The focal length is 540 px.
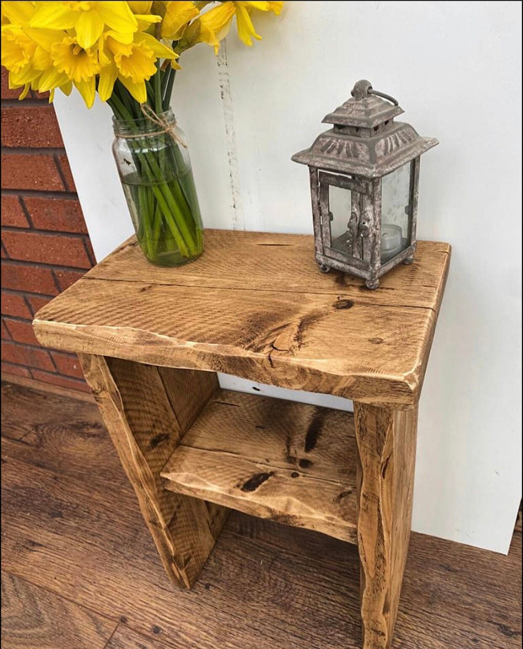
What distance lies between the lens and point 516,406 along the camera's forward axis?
97cm

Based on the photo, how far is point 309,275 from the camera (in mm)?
831

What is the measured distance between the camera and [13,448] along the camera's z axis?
166 cm

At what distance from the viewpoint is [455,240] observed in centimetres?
86

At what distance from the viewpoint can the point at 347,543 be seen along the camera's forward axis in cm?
126

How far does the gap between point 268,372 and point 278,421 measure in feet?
1.48

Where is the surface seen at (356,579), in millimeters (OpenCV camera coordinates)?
(210, 564, 1182)

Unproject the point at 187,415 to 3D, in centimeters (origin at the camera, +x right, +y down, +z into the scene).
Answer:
(-16, 19, 112)

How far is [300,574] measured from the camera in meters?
1.21

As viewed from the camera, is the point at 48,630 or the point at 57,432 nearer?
the point at 48,630

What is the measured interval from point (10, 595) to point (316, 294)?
107 centimetres

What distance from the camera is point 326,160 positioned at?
70cm

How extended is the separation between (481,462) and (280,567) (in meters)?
0.51

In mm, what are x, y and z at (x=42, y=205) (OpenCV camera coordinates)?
(-567, -308, 1385)

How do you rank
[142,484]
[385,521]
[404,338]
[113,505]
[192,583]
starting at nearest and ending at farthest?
[404,338] → [385,521] → [142,484] → [192,583] → [113,505]

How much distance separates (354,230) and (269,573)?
2.81 feet

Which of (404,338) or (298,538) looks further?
(298,538)

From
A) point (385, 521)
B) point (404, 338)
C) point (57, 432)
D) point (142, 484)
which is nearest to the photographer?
point (404, 338)

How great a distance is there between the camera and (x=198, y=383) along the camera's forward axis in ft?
3.79

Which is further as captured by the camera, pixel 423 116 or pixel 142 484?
pixel 142 484

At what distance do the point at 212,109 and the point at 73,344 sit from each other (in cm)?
45

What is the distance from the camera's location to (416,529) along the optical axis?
1.28 meters

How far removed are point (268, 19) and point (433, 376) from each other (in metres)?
0.67
